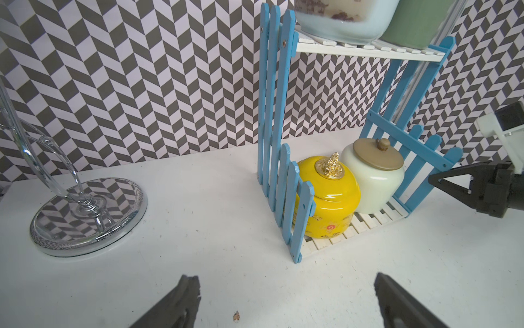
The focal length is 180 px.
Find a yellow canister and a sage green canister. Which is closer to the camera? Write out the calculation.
Yellow canister: pixel (332, 179), depth ~ 29.6 cm
Sage green canister: pixel (419, 16), depth ~ 26.2 cm
Compare the depths: 26.2 < 29.6
Answer: sage green canister
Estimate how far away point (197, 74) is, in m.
0.39
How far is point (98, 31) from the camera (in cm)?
29.6
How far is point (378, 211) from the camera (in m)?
0.40
